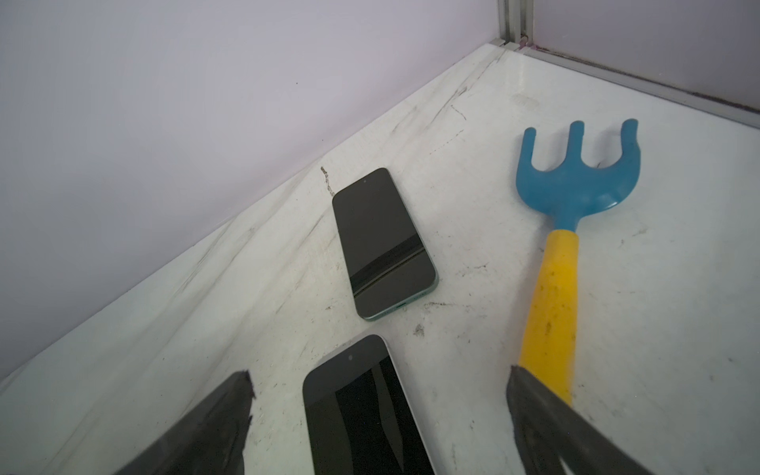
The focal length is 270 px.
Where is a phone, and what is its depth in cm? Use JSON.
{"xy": [365, 437], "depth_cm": 16.4}
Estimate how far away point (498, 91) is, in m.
0.300
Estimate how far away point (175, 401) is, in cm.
24.9
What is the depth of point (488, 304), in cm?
18.4
